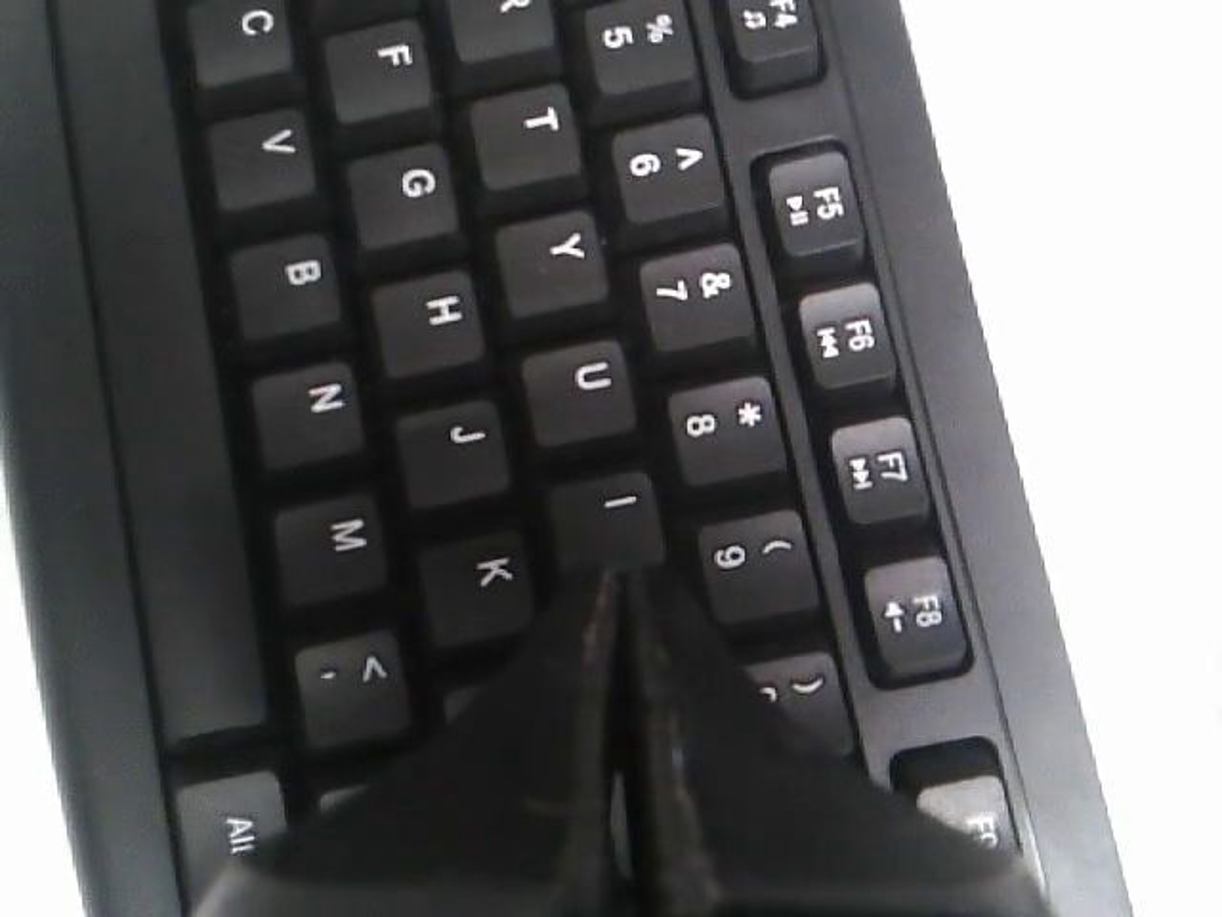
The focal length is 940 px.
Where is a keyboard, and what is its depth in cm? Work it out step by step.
Location: (537, 291)
Edge pixels: (117, 458), (1011, 458)
Apparent span = 1011 - 117 = 894 px
True span ~ 12.8 cm
Depth = focal length * true span / apparent span = 940 * 12.8 / 894 = 13.5 cm
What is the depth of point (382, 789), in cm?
6.7
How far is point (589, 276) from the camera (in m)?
0.136
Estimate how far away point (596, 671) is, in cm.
8.9
